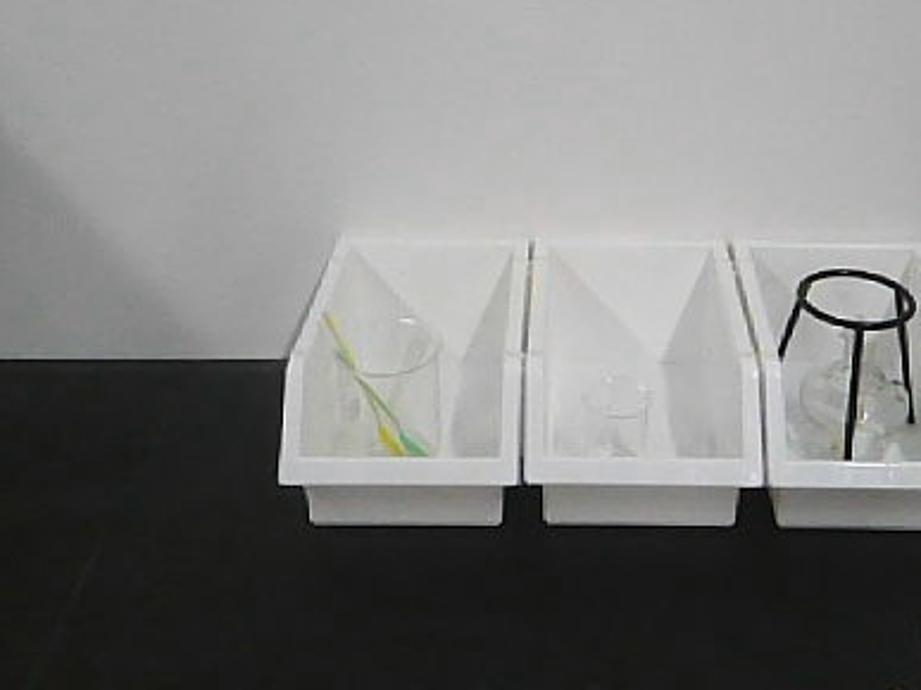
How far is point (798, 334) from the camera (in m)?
0.95
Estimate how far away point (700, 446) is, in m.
0.88
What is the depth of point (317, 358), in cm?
80.1
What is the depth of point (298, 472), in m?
0.76
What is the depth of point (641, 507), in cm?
78.2
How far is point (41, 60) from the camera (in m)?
0.89
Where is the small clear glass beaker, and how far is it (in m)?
(619, 379), 0.961 m
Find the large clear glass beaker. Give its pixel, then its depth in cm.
(381, 369), 95.3 cm
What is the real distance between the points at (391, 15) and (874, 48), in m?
0.36
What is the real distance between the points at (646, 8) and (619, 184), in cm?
14.1
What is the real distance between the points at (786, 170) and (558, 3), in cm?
21.9
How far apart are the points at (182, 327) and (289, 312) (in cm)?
9.3
